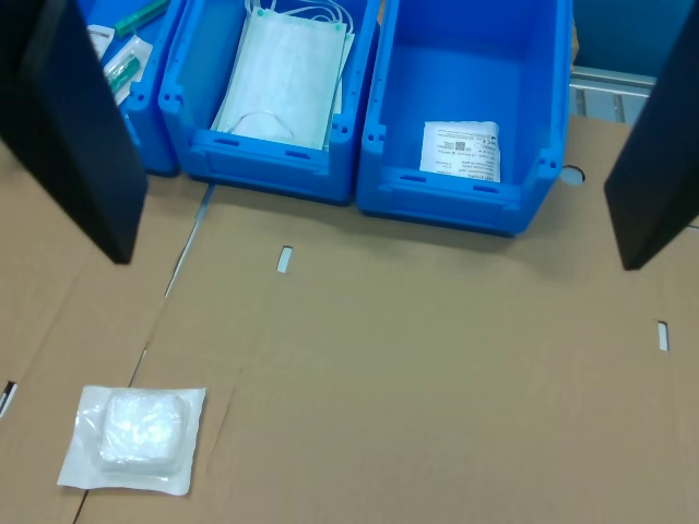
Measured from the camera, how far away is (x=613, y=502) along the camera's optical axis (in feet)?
1.541

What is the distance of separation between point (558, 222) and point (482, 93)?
153 mm

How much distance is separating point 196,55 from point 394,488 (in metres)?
0.374

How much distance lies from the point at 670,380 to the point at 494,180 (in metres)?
0.214

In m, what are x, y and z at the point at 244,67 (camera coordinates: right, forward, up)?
(-0.104, 0.648, 0.185)

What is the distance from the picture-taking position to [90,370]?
0.498m

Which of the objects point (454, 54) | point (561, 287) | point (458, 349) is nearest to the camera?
point (458, 349)

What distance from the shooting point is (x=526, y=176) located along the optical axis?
52.6 centimetres

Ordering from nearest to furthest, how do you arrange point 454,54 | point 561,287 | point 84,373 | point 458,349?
point 84,373, point 458,349, point 561,287, point 454,54

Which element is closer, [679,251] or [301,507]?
[301,507]

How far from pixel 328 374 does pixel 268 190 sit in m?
0.188

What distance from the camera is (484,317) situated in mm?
548

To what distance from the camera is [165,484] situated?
0.451m

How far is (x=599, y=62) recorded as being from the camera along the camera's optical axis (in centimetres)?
85.3

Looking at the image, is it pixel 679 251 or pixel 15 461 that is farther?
pixel 679 251

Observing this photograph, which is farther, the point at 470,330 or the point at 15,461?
the point at 470,330

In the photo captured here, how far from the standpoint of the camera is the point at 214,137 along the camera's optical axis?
1.834 feet

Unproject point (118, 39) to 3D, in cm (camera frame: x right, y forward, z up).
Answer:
(-23.7, 69.0, 22.4)

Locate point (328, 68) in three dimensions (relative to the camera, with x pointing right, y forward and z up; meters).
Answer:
(-0.024, 0.657, 0.187)

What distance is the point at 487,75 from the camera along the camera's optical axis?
67.5 cm

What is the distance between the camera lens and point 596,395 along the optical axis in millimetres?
515

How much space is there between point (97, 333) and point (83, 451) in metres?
0.093

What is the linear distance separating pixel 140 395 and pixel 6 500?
10.5 centimetres
